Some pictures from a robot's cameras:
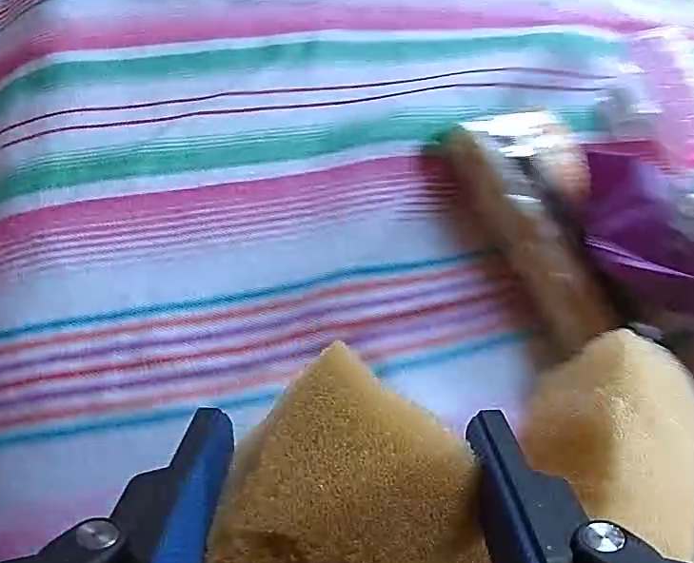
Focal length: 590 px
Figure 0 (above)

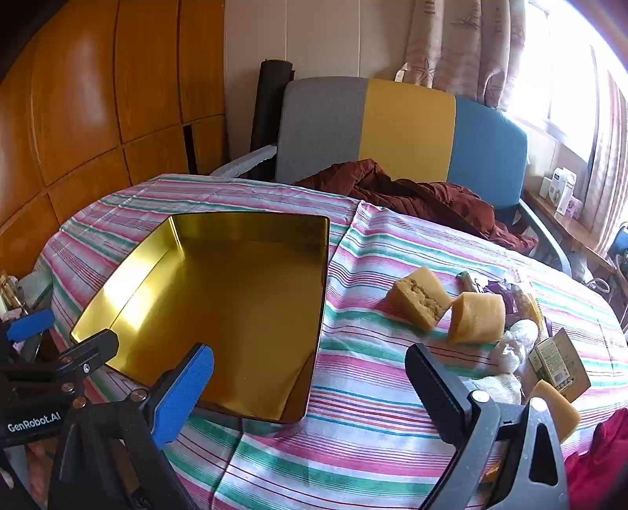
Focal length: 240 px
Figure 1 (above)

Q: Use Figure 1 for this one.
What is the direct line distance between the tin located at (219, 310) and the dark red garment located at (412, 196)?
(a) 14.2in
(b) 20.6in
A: b
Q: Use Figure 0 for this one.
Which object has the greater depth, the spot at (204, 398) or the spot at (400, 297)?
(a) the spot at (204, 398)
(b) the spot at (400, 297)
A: b
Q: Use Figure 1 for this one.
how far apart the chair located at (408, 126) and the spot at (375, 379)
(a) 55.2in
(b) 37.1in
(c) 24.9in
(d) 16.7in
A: b
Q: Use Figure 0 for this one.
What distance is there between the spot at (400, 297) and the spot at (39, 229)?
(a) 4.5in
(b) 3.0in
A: a
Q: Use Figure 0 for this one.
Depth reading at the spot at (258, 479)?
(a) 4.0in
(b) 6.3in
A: a
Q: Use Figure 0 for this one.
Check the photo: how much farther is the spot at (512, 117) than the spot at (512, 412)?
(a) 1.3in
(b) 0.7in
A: a
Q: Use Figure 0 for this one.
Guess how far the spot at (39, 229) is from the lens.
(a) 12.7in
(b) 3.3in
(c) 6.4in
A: c
